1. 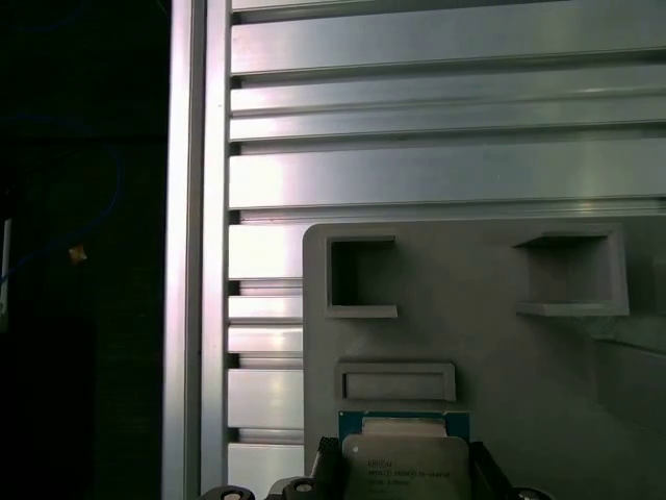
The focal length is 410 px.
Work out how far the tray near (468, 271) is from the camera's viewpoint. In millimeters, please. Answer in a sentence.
I'd estimate 215 mm.
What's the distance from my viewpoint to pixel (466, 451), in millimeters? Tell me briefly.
Roughly 140 mm from the viewpoint.
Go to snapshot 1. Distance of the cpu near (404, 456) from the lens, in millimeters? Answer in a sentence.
It's about 141 mm away.
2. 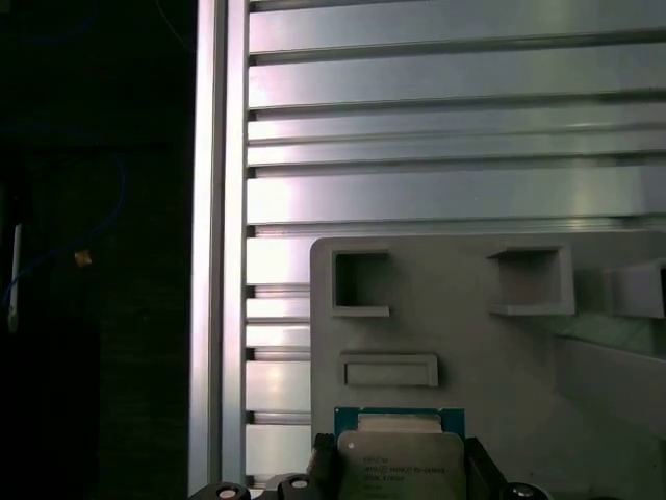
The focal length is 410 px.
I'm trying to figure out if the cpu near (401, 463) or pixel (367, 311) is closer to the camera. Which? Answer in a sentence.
That's the cpu near (401, 463).
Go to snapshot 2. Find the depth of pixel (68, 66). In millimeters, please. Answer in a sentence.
I'd say 1258 mm.
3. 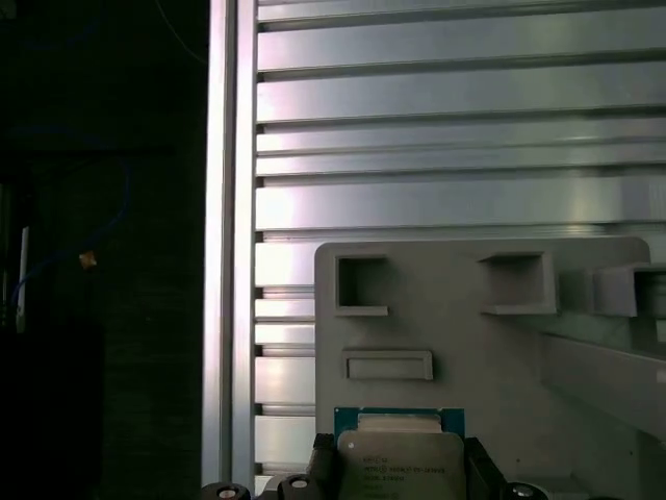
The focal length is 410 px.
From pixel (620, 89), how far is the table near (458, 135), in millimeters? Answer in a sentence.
My estimate is 118 mm.
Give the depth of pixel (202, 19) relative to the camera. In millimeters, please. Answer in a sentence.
It's roughly 1281 mm from the lens.
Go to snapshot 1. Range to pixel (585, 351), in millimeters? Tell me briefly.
Depth: 213 mm.
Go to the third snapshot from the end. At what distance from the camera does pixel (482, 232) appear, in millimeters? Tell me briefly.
214 mm.
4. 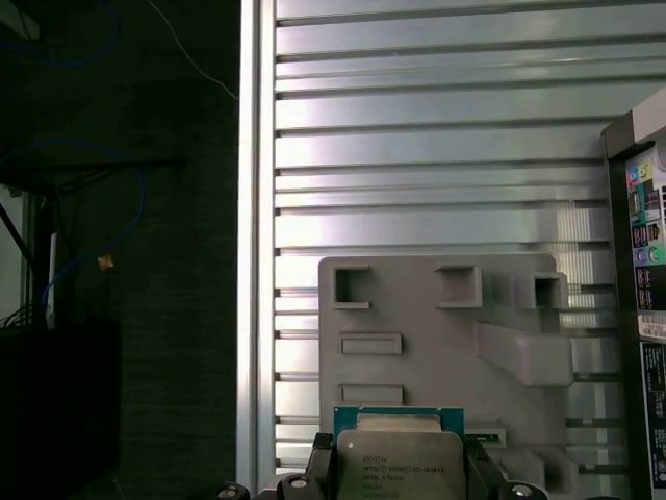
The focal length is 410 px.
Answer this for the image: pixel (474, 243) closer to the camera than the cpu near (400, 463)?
No
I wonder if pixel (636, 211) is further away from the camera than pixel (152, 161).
No
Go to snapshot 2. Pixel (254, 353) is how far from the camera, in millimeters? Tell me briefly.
Close to 266 mm.
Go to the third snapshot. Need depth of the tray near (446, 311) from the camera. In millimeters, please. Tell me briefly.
Somewhere near 276 mm.
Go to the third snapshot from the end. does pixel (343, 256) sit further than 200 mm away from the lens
Yes
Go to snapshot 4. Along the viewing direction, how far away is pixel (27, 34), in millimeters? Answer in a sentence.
The camera is 1470 mm from pixel (27, 34).
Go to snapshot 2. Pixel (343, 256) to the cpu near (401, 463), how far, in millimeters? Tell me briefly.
approx 136 mm
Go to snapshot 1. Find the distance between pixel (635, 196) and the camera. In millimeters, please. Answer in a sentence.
The camera is 218 mm from pixel (635, 196).
